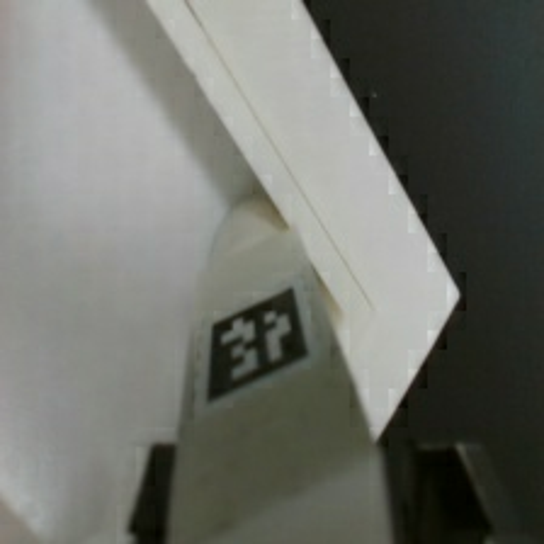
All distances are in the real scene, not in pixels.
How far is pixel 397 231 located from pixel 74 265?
0.363 ft

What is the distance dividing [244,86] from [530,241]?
0.409ft

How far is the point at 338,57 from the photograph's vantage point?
0.135 meters

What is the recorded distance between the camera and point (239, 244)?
118 millimetres

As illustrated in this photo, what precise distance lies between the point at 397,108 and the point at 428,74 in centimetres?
1.3

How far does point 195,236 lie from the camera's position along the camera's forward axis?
139 mm

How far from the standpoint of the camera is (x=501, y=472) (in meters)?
0.177

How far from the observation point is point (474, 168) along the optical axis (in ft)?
0.483

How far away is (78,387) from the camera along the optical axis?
14.6cm

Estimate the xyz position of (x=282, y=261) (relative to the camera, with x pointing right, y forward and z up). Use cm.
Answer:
(0.2, 10.3, 0.1)

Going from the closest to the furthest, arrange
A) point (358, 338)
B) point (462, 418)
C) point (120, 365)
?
point (358, 338)
point (120, 365)
point (462, 418)

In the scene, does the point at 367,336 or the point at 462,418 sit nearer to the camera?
the point at 367,336

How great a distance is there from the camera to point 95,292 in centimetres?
14.0

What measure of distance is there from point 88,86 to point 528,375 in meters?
0.186

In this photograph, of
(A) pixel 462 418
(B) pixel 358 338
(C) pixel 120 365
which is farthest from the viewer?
(A) pixel 462 418

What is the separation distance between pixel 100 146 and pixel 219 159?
0.130 ft

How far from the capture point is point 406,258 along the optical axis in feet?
0.394

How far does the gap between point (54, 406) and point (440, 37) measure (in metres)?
0.162

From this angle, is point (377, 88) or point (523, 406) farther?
point (523, 406)

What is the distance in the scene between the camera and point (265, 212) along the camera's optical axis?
125 mm

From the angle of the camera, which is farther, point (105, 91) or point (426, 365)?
point (426, 365)

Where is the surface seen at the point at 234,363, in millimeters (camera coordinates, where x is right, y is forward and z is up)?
(-8, 78, -11)

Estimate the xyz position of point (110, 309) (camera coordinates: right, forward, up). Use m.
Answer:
(-0.061, 0.141, -0.009)
